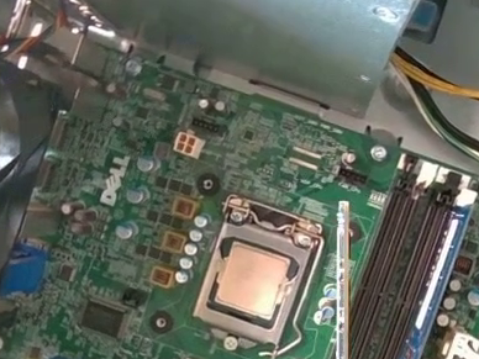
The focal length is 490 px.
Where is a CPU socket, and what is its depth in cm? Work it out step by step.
Location: (267, 252)
Edges: (236, 334), (279, 211)
Span in pixels = √((279 - 236)² + (334 - 211)²) = 130 px
Actual span ≈ 6.6 cm
Distance = focal length · actual span / span in pixels = 490 · 6.6 / 130 = 24.9 cm
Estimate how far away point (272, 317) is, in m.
0.246
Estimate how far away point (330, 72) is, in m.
0.191
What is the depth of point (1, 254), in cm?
19.7
